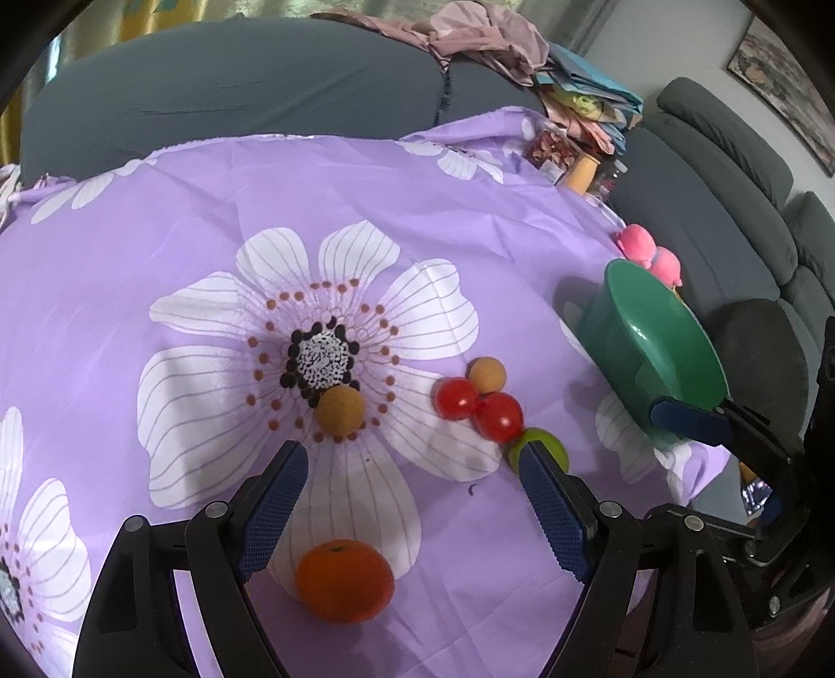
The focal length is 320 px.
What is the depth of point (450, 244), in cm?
28.9
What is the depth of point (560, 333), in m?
0.24
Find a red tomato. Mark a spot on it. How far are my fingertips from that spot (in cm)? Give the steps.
Where the fingertips would meet: at (415, 441), depth: about 13.1 cm
Red tomato: at (500, 420), depth: about 18.6 cm
Forward = object depth - fingertip depth = 18.6 - 13.1 = 5.5 cm
Right of the fingertips: about 5.1 cm
Down from the fingertips: about 0.3 cm
Distance = sqrt(forward^2 + right^2 + down^2) = sqrt(5.5^2 + 5.1^2 + 0.3^2) = 7.5 cm
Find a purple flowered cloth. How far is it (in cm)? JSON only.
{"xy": [187, 298], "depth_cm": 15.9}
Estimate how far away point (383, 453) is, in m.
0.18
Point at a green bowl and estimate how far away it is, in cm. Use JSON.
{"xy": [679, 356], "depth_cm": 29.8}
